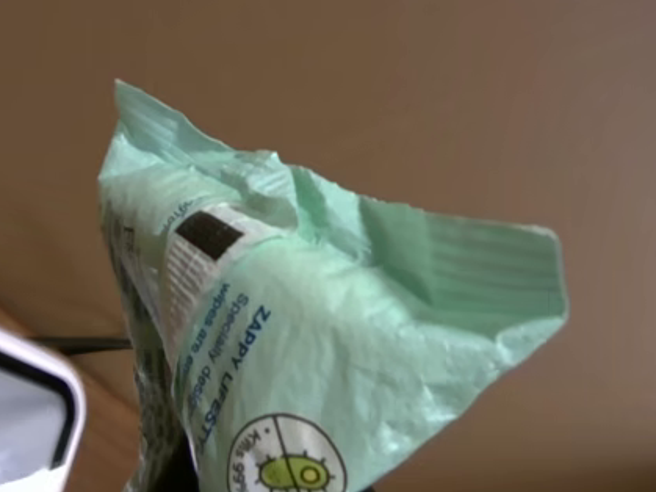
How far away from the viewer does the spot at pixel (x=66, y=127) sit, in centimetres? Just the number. 22.0
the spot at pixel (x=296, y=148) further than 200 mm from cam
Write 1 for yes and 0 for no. 1
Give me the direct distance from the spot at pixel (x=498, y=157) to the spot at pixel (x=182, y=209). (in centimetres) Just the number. 21.7
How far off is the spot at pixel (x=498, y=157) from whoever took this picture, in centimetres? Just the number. 26.7
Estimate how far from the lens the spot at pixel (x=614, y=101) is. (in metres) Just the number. 0.253
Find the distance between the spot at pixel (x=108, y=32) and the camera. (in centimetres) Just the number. 19.5
